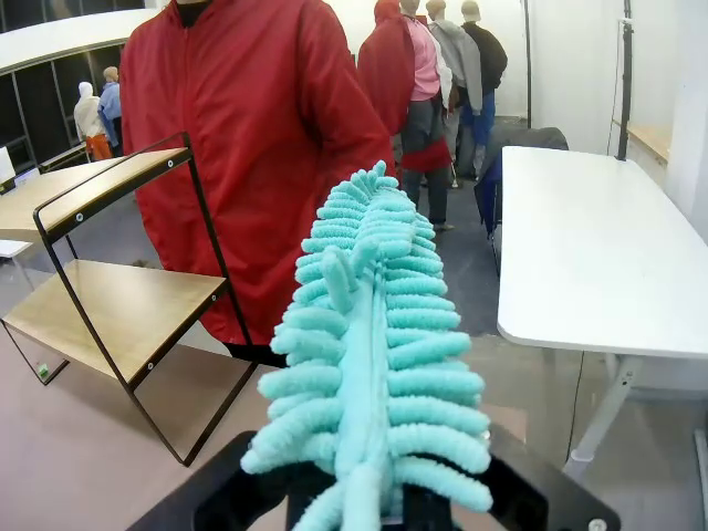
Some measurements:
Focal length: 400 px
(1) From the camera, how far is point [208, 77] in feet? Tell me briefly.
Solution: In this image, the depth of point [208, 77] is roughly 1.8 ft.
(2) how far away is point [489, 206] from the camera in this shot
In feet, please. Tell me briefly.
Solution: Seen from the camera, point [489, 206] lies at a depth of 7.5 ft.
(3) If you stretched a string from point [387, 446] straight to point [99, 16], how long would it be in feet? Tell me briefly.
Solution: Straight-line distance, point [387, 446] to point [99, 16]: 24.6 ft.
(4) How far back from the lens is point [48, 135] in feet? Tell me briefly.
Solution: Point [48, 135] sits 16.3 ft from the camera.
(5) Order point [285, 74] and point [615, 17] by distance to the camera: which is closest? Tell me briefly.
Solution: Between point [615, 17] and point [285, 74], the nearer to the camera turns out to be point [285, 74].
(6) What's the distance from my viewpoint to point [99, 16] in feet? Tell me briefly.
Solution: Point [99, 16] lies at roughly 14.9 ft from the camera.
